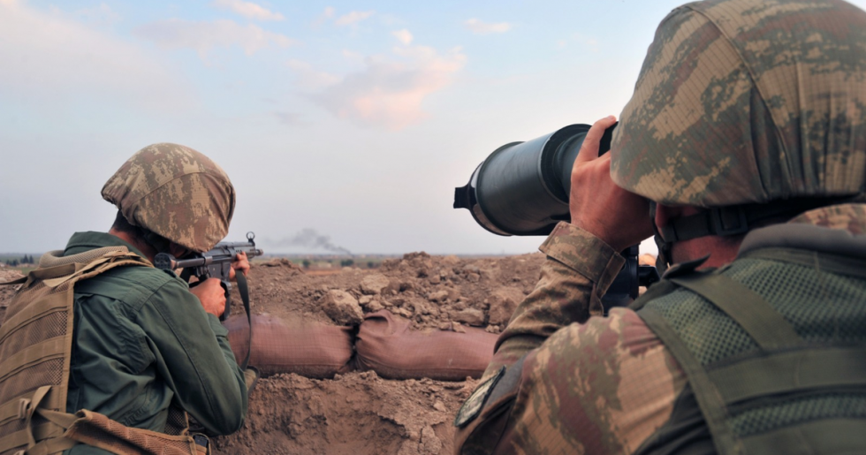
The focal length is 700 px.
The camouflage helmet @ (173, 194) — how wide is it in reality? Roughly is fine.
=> 0.3 m
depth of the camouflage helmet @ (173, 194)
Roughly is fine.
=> 1.5 m
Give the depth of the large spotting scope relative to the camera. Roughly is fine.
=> 1.0 m
